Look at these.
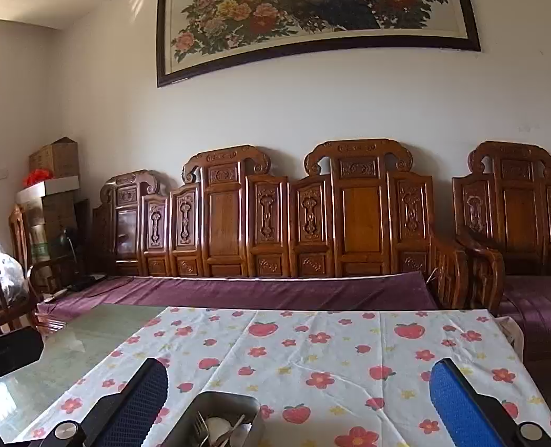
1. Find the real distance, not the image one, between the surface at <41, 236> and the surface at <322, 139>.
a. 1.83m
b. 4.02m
a. 1.83m
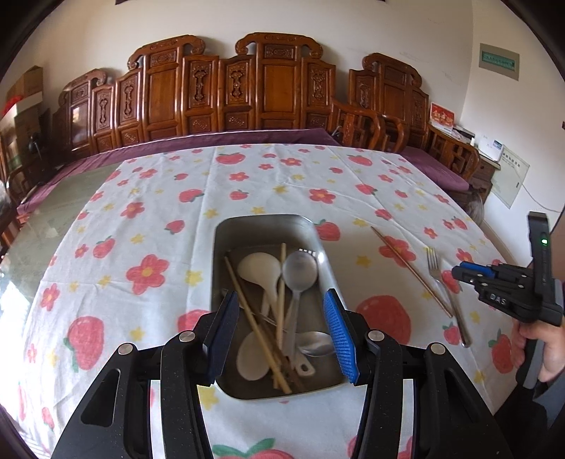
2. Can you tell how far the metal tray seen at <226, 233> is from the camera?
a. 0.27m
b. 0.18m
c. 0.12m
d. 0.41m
a. 0.27m
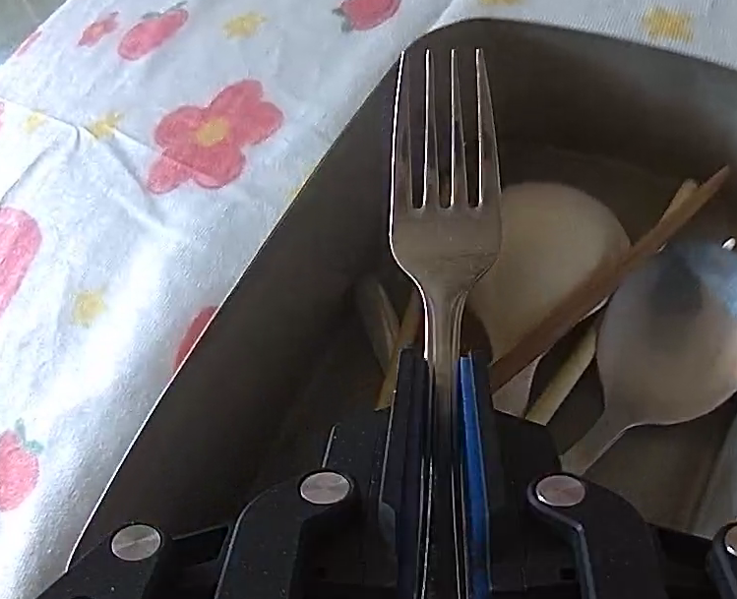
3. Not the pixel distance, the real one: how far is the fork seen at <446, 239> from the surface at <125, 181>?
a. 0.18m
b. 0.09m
a. 0.18m
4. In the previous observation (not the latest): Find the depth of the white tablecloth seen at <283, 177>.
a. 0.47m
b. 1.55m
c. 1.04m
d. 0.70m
a. 0.47m
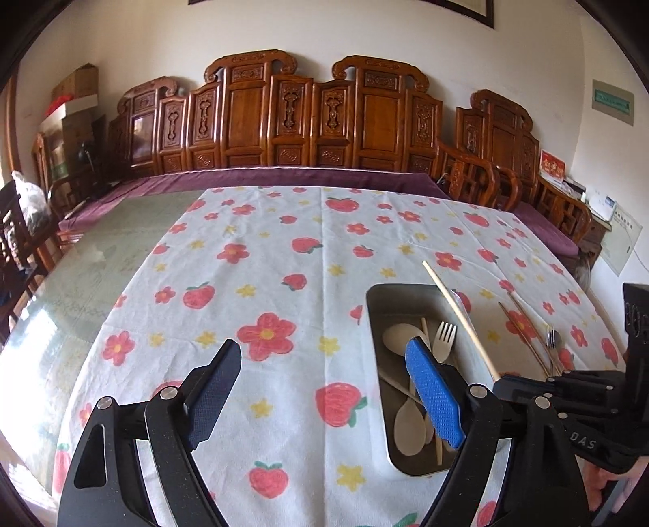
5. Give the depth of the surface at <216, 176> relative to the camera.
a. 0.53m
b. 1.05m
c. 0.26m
b. 1.05m
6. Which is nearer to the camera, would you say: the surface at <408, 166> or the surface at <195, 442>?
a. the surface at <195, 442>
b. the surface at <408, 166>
a. the surface at <195, 442>
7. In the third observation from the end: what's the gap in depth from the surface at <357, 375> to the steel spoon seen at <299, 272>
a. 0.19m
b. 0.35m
a. 0.19m
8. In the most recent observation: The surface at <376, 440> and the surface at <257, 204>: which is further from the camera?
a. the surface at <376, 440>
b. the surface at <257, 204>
b. the surface at <257, 204>
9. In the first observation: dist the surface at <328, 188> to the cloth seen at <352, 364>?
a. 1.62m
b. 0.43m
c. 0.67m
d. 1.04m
d. 1.04m
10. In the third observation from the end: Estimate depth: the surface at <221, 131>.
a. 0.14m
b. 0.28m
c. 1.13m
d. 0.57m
c. 1.13m
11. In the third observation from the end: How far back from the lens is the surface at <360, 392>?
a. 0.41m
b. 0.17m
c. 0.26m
b. 0.17m
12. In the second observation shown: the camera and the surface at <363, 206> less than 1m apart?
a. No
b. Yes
b. Yes
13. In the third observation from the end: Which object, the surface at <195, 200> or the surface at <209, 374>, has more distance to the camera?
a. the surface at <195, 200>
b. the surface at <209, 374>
a. the surface at <195, 200>
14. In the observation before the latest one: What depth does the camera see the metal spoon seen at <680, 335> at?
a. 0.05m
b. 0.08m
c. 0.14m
c. 0.14m
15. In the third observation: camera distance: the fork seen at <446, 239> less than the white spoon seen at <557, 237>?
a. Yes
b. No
a. Yes
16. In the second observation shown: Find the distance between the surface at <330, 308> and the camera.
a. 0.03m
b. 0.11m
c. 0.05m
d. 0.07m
b. 0.11m
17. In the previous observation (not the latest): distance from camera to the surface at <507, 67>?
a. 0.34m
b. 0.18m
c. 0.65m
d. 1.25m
b. 0.18m
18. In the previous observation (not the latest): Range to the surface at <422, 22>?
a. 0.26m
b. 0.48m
a. 0.26m
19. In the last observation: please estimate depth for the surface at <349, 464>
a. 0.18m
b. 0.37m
a. 0.18m
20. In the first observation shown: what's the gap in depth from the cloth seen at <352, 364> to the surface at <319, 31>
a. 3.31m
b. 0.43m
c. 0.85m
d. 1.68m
c. 0.85m
